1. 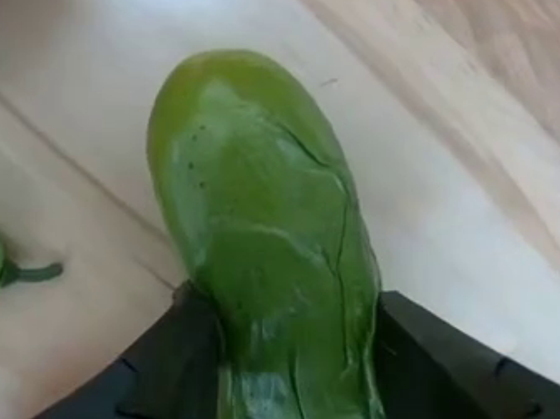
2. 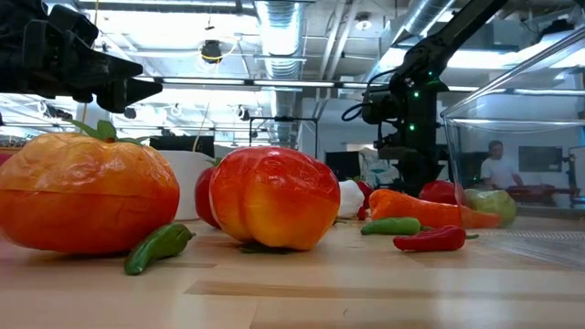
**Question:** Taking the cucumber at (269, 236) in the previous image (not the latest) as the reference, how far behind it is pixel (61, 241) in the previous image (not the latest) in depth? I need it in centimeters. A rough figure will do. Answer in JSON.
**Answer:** {"answer_cm": 3}

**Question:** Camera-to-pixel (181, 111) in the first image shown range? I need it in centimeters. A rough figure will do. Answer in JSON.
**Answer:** {"answer_cm": 9}

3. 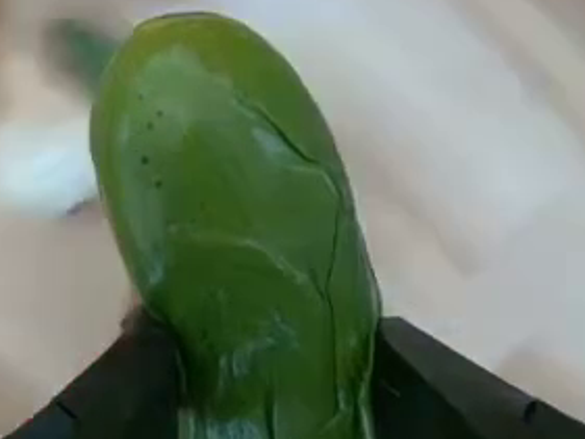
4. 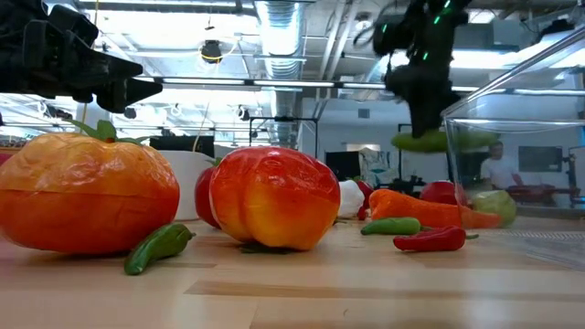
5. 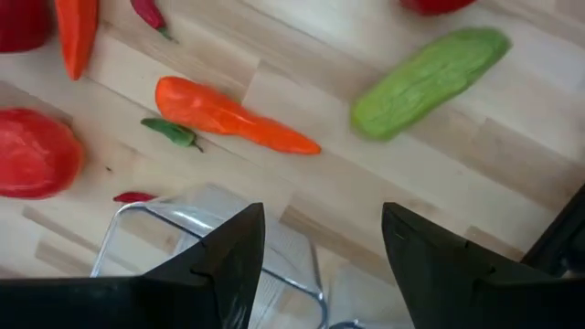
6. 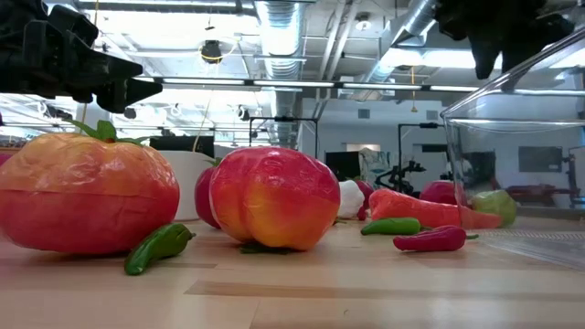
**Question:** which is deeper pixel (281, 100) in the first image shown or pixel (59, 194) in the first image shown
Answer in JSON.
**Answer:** {"answer": "pixel (59, 194) in the first image shown"}

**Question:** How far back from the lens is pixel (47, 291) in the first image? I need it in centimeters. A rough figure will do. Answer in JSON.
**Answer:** {"answer_cm": 13}

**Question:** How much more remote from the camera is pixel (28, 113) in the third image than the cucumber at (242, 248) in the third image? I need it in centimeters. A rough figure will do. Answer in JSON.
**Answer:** {"answer_cm": 11}

